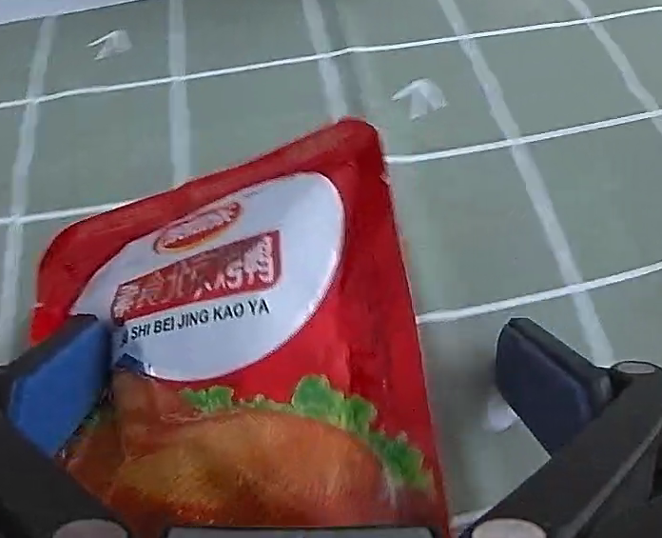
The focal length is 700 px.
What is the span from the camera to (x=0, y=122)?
0.21 metres

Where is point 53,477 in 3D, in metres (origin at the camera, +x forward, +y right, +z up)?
(0.067, -0.028, -0.022)

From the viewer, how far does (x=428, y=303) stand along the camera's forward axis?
17.4 cm

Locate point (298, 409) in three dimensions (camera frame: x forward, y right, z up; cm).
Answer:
(11.6, -0.5, -2.3)

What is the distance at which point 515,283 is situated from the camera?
176 mm

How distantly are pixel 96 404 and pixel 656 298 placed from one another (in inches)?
5.33

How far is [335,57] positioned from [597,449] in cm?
17.5

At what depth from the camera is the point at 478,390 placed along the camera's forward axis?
0.16m

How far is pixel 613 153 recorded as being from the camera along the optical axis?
196 mm

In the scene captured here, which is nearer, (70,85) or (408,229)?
(408,229)

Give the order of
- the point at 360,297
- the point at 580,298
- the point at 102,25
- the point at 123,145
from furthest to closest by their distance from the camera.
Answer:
the point at 102,25 → the point at 123,145 → the point at 580,298 → the point at 360,297

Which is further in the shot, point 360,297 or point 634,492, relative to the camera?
point 360,297

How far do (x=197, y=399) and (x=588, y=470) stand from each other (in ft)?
0.22

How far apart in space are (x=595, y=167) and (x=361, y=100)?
0.07m

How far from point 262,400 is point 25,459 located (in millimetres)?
51

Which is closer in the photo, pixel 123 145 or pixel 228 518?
pixel 228 518

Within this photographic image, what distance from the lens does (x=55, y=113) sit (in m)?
0.21

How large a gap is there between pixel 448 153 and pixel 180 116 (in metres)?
0.08

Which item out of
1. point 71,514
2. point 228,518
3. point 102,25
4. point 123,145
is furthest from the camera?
point 102,25

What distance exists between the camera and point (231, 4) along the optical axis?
24.0 cm

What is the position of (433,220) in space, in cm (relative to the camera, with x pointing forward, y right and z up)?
(18.7, 2.7, 1.3)

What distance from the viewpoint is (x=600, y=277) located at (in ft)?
0.57

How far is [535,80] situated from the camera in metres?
0.21
